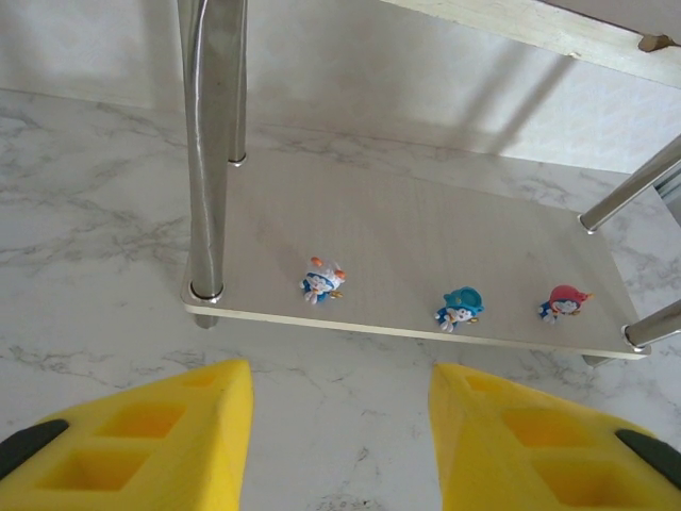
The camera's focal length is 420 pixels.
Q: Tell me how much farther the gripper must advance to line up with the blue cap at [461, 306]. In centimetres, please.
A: 23.3
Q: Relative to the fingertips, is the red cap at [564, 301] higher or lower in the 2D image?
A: higher
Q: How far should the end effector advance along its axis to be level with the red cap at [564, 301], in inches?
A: 10.7
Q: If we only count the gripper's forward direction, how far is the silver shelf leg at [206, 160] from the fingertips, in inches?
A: 5.8
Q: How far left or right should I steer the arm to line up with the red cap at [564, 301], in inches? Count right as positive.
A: 8.6
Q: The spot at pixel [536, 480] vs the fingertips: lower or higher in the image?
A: lower
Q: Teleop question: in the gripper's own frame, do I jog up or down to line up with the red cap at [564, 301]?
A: down
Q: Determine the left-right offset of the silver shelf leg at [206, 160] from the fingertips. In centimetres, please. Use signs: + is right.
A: -7.4
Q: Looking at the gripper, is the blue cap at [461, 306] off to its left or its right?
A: right
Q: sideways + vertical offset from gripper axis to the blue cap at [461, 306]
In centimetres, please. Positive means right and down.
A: 10.3, 15.0
